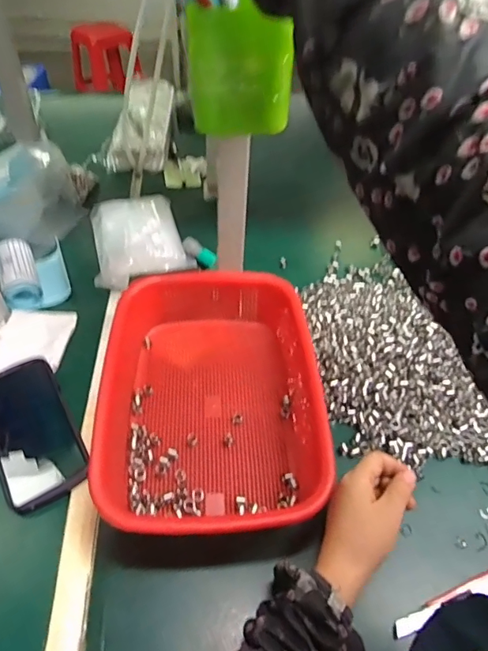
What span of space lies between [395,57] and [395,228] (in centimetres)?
7.6

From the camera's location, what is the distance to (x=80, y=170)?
792mm

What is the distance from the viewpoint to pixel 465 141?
17.8cm

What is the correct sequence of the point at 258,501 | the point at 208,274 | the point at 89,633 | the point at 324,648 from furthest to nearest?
the point at 208,274 > the point at 258,501 > the point at 89,633 > the point at 324,648

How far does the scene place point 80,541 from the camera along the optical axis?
1.313ft

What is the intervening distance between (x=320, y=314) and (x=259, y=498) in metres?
0.250

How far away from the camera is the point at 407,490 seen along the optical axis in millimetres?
376

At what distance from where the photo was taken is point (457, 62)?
176mm

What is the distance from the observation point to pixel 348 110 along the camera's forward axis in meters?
0.216

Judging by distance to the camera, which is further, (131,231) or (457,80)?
(131,231)

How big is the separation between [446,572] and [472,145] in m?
0.378

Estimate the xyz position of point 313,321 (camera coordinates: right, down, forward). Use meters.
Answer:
(0.090, -0.006, 0.574)

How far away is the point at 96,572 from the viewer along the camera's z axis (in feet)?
1.278

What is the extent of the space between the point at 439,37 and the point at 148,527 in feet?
1.167

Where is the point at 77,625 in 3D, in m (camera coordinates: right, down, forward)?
(-0.134, 0.241, 0.360)

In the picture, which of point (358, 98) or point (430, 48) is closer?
point (430, 48)

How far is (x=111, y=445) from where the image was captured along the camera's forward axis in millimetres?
449

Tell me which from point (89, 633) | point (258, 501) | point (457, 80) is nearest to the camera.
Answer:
point (457, 80)

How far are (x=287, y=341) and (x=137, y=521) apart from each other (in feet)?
0.876

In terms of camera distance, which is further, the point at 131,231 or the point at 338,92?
the point at 131,231

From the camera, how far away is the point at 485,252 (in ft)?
0.572

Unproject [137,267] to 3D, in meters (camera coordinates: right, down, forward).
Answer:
(-0.146, -0.079, 0.608)

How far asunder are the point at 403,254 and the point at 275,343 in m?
0.326
